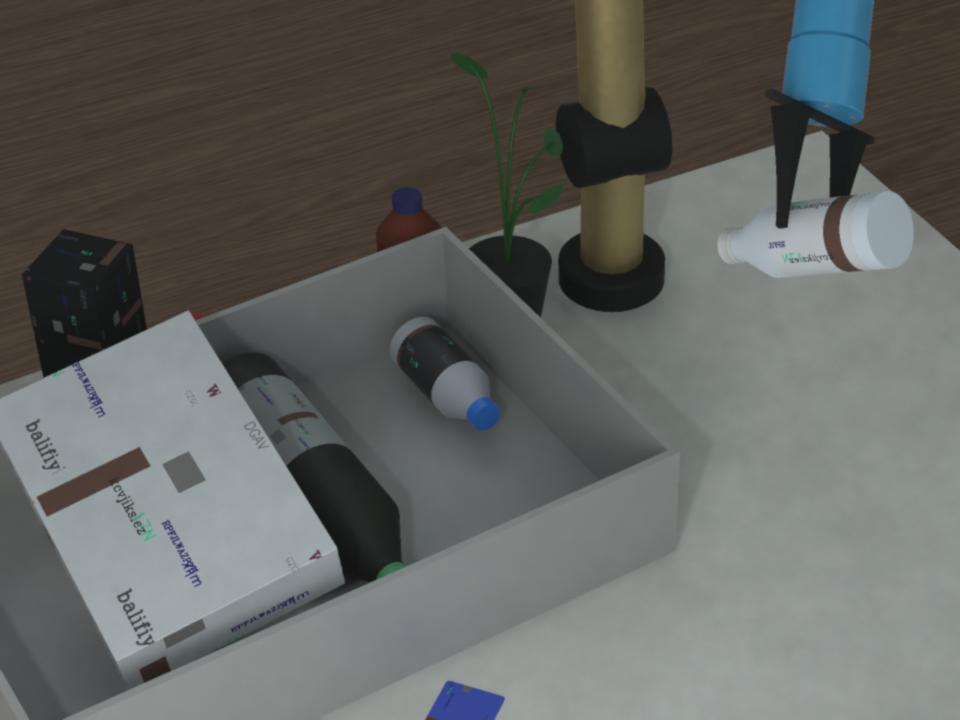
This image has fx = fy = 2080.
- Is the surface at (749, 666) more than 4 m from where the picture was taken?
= No
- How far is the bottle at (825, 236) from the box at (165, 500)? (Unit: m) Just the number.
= 0.58
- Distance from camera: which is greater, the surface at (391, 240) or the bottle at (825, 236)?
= surface at (391, 240)
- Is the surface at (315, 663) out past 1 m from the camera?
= Yes
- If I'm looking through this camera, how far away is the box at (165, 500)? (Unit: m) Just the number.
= 1.72
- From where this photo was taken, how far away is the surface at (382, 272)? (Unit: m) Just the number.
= 2.05
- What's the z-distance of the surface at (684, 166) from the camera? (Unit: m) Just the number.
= 3.96
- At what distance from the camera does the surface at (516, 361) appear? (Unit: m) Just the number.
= 2.01
